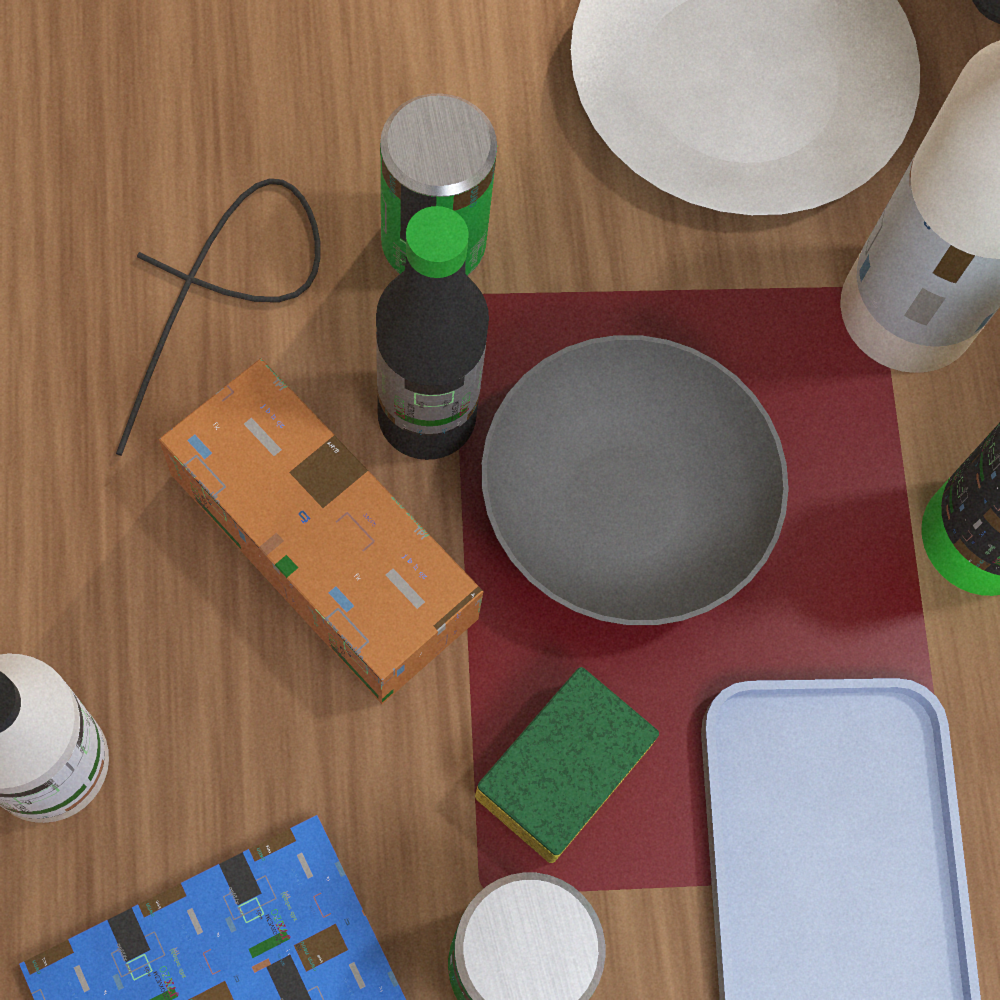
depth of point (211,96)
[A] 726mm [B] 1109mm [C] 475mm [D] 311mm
B
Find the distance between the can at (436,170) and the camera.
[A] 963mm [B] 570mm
A
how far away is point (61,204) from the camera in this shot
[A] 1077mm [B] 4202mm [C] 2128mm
A
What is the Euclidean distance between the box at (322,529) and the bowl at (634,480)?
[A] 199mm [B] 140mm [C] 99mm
A
